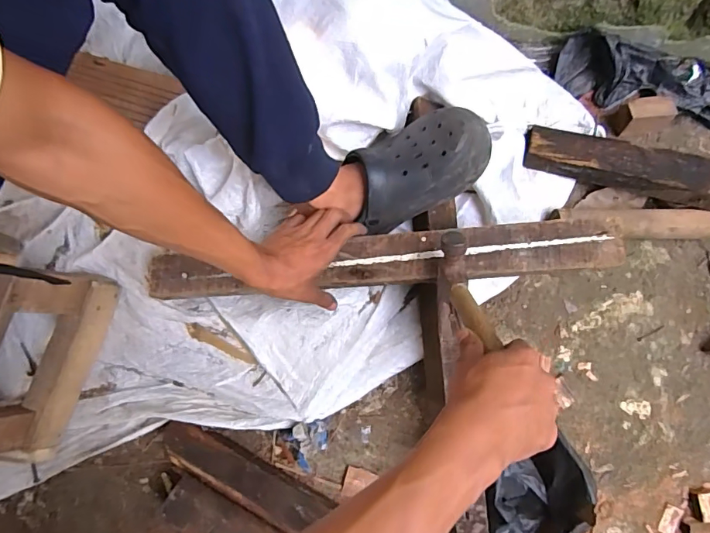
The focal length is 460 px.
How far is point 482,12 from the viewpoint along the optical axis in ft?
2.30

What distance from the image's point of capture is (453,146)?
544 mm

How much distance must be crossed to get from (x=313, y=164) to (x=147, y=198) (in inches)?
8.23

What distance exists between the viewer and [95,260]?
2.330 feet

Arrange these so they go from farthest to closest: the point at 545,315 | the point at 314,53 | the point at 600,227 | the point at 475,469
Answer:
1. the point at 545,315
2. the point at 314,53
3. the point at 600,227
4. the point at 475,469

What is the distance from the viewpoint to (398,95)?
2.038ft

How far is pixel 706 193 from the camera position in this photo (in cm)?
61.5

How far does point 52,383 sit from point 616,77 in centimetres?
94.5

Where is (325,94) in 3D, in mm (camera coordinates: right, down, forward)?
(-36, -221, 596)

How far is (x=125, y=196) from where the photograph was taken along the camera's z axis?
0.36 m

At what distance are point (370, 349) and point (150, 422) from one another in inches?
12.87

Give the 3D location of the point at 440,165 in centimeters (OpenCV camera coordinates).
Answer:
(10.5, -12.3, 55.5)

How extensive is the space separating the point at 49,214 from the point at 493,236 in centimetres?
67.4

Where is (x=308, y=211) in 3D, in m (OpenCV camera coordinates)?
(-0.058, -0.071, 0.597)

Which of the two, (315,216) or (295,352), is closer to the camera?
(315,216)

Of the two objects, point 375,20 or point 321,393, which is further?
point 321,393

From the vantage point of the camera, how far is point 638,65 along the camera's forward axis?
2.323 ft

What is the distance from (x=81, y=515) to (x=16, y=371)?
233 millimetres

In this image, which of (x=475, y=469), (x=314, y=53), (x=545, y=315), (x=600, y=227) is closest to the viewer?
(x=475, y=469)

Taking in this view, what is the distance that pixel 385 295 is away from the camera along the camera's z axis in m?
0.66

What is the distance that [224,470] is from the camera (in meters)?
0.65

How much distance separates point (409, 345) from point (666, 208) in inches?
17.20
